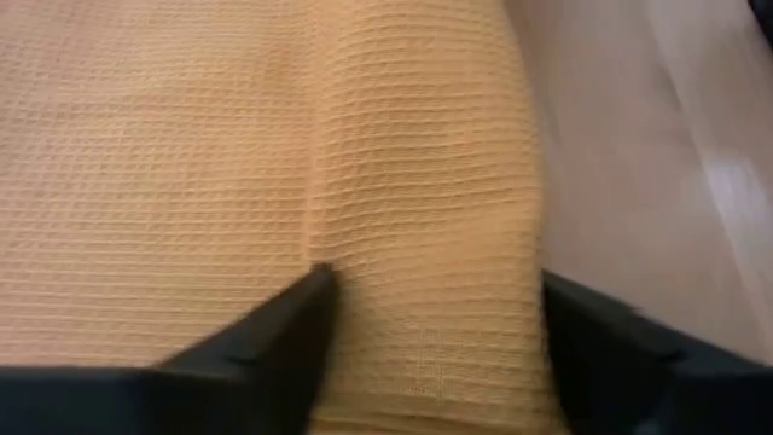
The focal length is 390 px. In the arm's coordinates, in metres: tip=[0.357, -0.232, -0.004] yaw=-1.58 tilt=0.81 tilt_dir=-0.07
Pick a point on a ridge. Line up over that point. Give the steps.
Ridge: pixel (422, 242)
Going straight down, the gripper lands at: (425, 289)
Gap right in the image ≈ -0.003 m
Gap up in the image ≈ 0.008 m
Image right, in the arm's axes = (cos(yaw), sin(yaw)) = (cos(-1.58), sin(-1.58)) = (-0.009, -1.000)
Image up, in the arm's axes = (-sin(yaw), cos(yaw)) = (1.000, -0.009)
Move = gap right × image right + gap up × image up = -0.003 × (-0.009, -1.000) + 0.008 × (1.000, -0.009) = (0.008, 0.003) m
New position = tip + move = (0.357, -0.232) + (0.008, 0.003) = (0.365, -0.229) m
Distance to move = √(0.008² + 0.003²) = 0.009 m
Lined up to begin with (within 0.02 m)? 0.009 < 0.02, so yes
